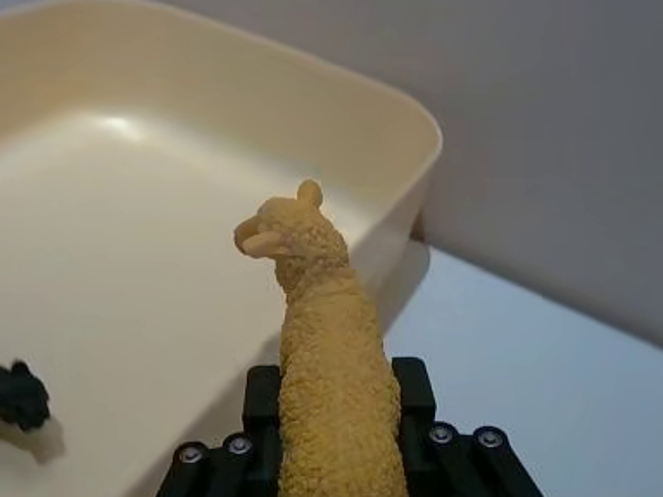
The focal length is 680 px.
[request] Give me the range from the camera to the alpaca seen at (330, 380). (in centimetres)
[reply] 15.6
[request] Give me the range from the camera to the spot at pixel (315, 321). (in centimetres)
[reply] 16.6
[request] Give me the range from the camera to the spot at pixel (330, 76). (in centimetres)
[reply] 36.7
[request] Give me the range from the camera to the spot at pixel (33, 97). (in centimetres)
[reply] 39.8
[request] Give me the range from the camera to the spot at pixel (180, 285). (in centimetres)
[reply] 34.1
